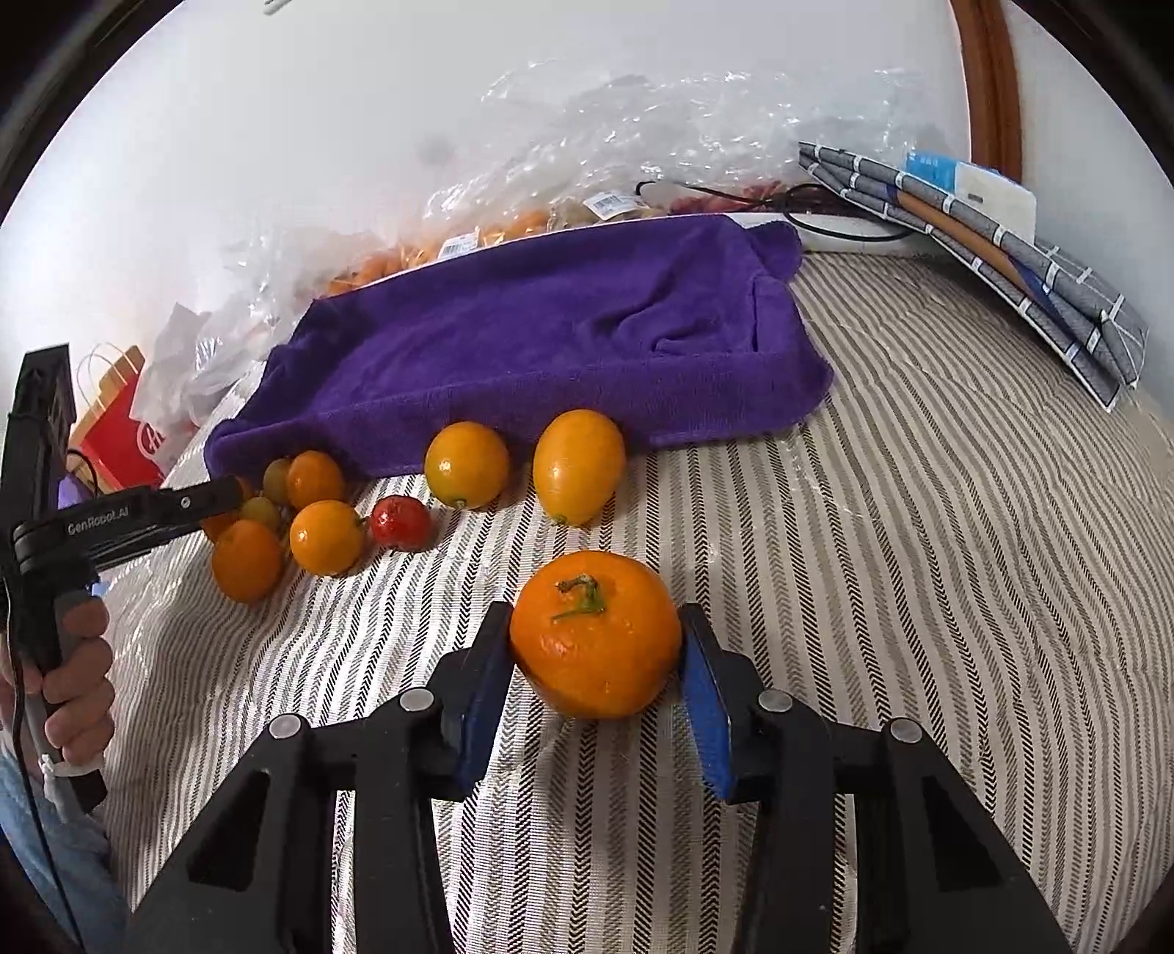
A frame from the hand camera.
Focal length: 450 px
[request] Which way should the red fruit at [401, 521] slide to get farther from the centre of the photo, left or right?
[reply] Left
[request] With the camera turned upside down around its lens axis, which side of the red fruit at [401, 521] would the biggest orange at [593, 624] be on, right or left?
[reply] Left
